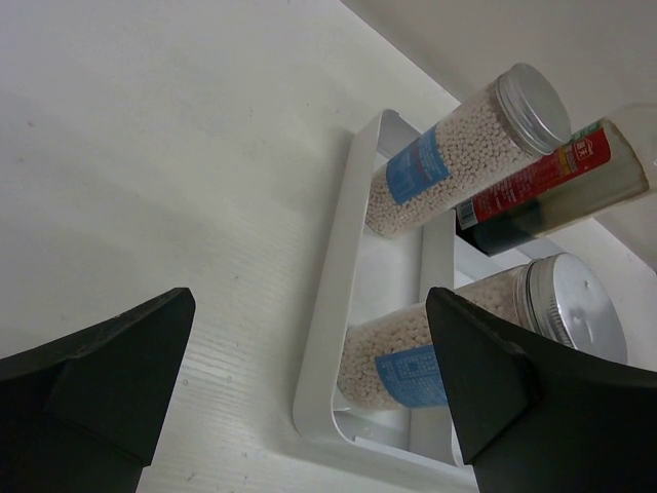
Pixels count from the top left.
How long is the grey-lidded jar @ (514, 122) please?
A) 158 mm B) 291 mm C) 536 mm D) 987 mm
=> A) 158 mm
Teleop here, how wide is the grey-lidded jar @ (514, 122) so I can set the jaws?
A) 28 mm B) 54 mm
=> B) 54 mm
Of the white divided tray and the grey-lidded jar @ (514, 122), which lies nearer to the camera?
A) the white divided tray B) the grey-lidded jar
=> B) the grey-lidded jar
